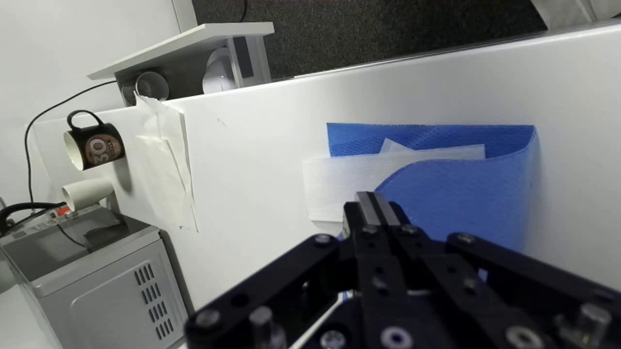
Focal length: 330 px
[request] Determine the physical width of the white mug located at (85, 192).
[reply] 0.066 m
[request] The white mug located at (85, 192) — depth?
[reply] 0.865 m
